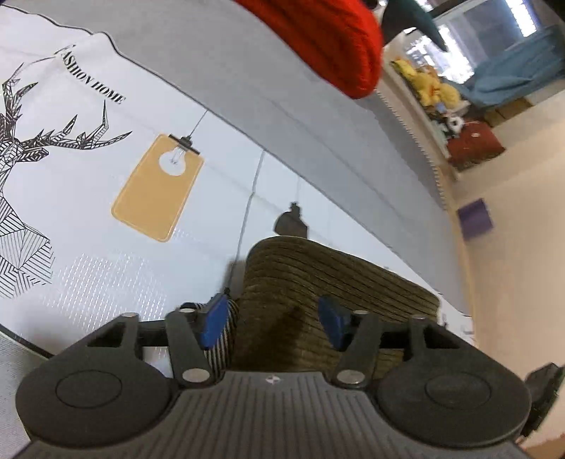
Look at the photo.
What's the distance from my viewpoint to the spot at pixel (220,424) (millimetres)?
Roughly 44 millimetres

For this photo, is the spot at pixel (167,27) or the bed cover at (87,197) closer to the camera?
The bed cover at (87,197)

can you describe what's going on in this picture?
a black gripper with blue-tipped fingers is reaching toward a ribbed brown fabric item lying on a white and grey printed cover. a bright red fabric item sits at the top, and there are yellow plush-looking things and other bits near a window in the background.

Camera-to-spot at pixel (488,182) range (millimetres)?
Roughly 1258 millimetres

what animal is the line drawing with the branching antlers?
it's a deer, drawn in a geometric black line style.

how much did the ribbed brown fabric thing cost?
i can't tell what it cost from a photo.

